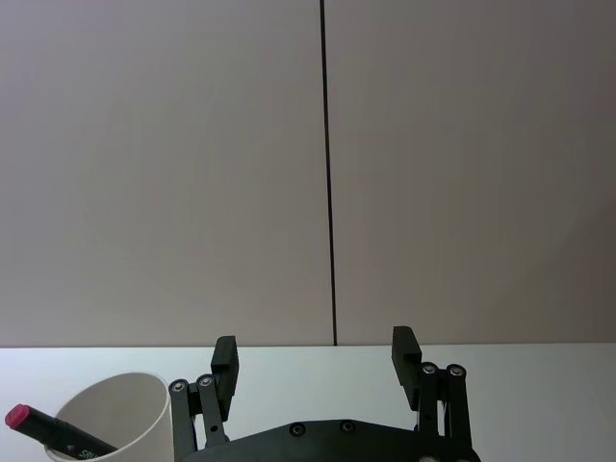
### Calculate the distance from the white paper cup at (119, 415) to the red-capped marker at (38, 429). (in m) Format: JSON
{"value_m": 0.08}

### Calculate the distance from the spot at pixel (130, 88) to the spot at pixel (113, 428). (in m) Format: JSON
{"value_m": 0.35}

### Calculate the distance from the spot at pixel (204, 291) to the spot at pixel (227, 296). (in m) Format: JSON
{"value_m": 0.03}

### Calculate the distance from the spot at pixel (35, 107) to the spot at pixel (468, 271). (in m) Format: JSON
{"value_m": 0.55}

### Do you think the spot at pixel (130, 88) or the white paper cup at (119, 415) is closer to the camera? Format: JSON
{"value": "white paper cup at (119, 415)"}

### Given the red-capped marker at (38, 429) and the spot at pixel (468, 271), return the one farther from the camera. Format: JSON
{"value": "spot at pixel (468, 271)"}

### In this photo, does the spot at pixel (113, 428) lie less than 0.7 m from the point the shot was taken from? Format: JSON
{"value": true}

